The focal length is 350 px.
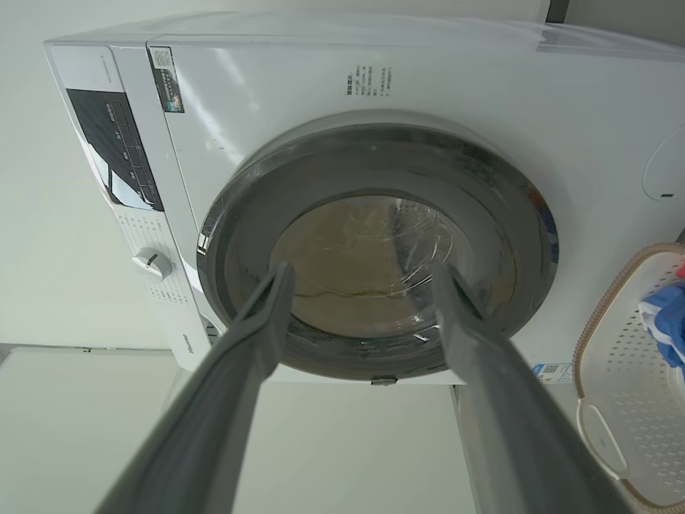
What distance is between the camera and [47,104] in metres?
0.86

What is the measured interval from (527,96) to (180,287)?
0.55 m

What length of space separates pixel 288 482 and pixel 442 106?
4.150ft

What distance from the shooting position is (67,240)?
1118 millimetres

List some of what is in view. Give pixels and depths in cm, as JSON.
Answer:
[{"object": "door", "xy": [245, 236], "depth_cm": 44.8}]

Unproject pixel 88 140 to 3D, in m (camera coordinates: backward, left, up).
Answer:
(-0.437, 0.312, 0.144)

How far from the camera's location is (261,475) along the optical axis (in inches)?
46.87

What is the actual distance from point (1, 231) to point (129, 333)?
20.99 inches

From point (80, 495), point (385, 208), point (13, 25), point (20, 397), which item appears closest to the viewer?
point (385, 208)

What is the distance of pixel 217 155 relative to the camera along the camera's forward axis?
0.42 meters

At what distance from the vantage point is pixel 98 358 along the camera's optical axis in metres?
1.43

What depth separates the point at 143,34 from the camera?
15.05 inches

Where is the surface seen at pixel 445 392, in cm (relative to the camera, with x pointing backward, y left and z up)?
(-147.6, -43.3, -57.2)

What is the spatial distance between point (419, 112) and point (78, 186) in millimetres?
1023

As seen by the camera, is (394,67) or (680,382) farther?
(680,382)

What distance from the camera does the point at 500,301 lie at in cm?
50.8

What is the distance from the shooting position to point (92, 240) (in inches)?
43.73

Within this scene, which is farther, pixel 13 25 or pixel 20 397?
pixel 20 397
